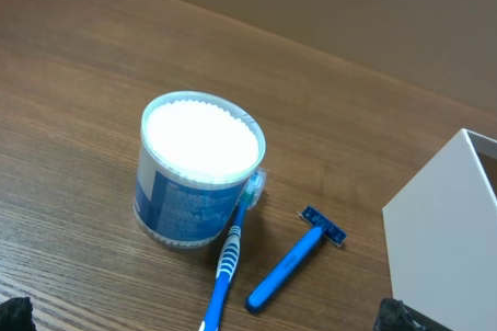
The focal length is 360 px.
**In a left-right flipped copy of this image, is the blue razor at <287, 266> to the left or right of the gripper?**
Left.

**Scanning the photo bottom row first and moving up, which gets encountered earlier, the blue toothbrush at <222, 288> or the white-lidded blue jar at <200, 167>?**
The blue toothbrush.

**If the photo is revealed on screen with an upward wipe, which of the white-lidded blue jar at <200, 167> or the blue razor at <287, 266> shows up first?**
The blue razor.

**If the blue razor at <287, 266> is towed to the left on screen, is it being pulled toward the white-lidded blue jar at <200, 167>?**
Yes.

